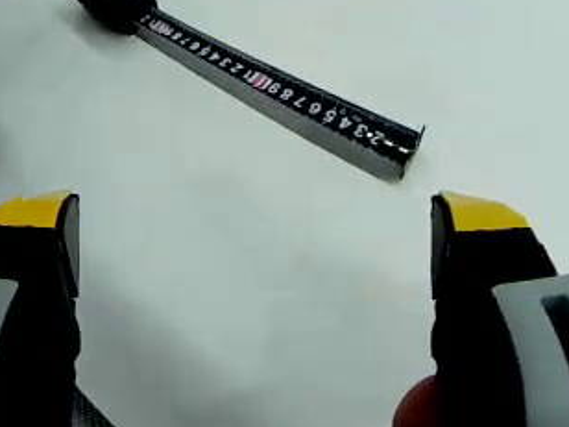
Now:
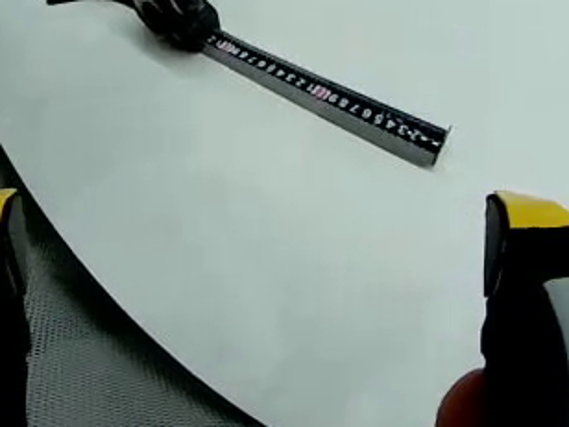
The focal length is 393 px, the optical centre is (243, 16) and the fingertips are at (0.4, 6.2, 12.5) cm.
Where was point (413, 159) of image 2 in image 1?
[376, 171]
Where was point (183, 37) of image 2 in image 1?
[115, 17]
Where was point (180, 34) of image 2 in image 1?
[111, 13]
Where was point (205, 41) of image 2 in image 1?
[139, 22]
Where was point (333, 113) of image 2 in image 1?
[275, 108]
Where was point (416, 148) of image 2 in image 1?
[379, 158]
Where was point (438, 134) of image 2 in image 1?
[408, 137]
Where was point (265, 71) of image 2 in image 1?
[198, 55]
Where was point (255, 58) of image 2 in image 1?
[189, 39]
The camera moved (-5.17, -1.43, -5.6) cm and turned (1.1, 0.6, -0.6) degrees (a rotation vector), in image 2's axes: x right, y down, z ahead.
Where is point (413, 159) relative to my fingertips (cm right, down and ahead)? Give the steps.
In image 1: (376, 171)
Lens distortion: too large to triangulate
Depth ~ 24.7 cm
Right of the camera ~ 12.0 cm
Down from the camera ~ 10.1 cm
Offset = (right, down, depth) - fingertips = (12.0, 10.1, 24.7) - (0.4, 6.2, 12.5) = (11.6, 3.9, 12.2) cm
Between the fingers? no
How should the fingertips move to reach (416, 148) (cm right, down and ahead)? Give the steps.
In image 1: (379, 158)
Lens distortion: too large to triangulate
Depth ~ 24.0 cm
Right of the camera ~ 11.8 cm
Down from the camera ~ 9.1 cm
Offset = (right, down, depth) - fingertips = (11.8, 9.1, 24.0) - (0.4, 6.2, 12.5) = (11.4, 2.9, 11.5) cm
Between the fingers? no
